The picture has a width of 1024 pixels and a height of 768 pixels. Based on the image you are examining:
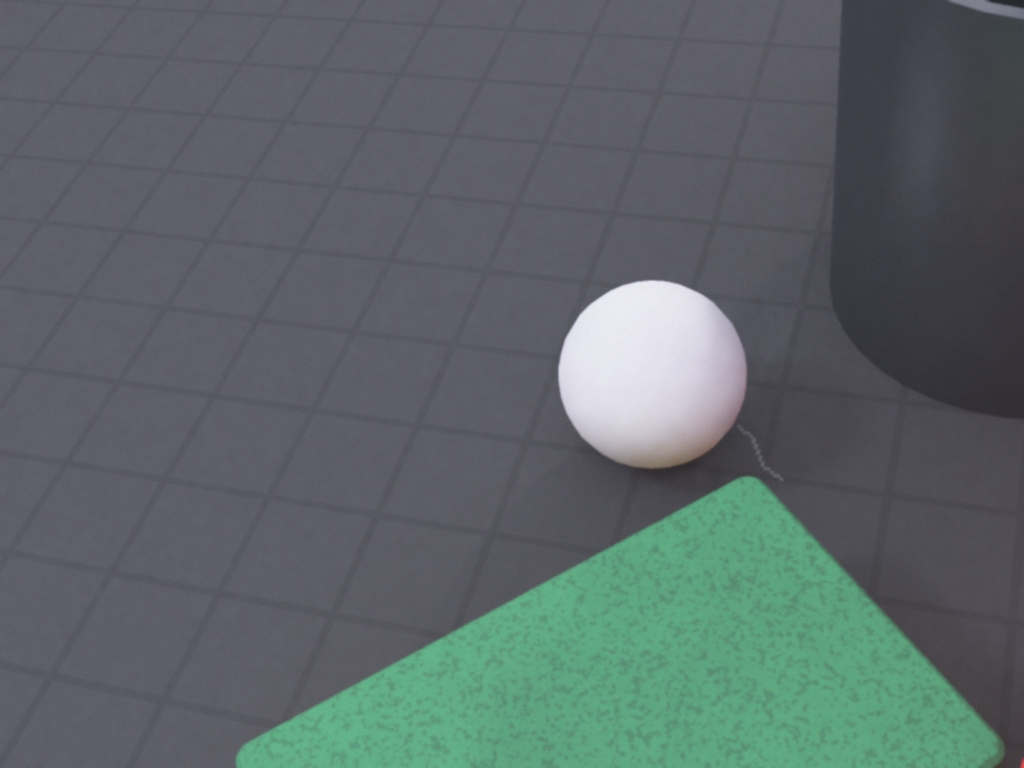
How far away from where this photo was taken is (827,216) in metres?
0.360

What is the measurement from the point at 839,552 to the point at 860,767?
0.236ft

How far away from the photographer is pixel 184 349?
1.173ft

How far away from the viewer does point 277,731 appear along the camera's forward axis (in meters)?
0.242

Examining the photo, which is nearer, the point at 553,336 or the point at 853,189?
the point at 853,189

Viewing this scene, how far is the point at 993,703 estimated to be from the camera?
263 mm

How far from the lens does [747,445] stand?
1.025ft

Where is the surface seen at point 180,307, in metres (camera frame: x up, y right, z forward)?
(0.020, -0.086, 0.369)

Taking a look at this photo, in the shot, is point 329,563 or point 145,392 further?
point 145,392

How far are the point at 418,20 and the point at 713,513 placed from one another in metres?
0.241

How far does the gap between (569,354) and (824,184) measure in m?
0.110

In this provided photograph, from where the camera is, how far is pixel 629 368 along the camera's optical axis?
284 mm

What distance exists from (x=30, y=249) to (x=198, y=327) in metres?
0.066

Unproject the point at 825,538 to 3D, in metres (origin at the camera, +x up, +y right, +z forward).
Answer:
(-0.032, 0.065, 0.293)

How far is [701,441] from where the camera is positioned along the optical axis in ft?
0.958

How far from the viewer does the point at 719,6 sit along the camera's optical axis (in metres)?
0.431

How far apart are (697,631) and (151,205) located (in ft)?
0.737

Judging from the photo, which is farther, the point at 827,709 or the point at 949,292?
the point at 949,292

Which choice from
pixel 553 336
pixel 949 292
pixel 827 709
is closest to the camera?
pixel 827 709

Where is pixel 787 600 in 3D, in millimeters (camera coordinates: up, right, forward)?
(-38, 48, 247)

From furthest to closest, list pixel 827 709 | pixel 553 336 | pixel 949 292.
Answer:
pixel 553 336, pixel 949 292, pixel 827 709

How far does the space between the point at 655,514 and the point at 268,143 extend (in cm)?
17.9

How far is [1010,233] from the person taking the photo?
0.272 meters
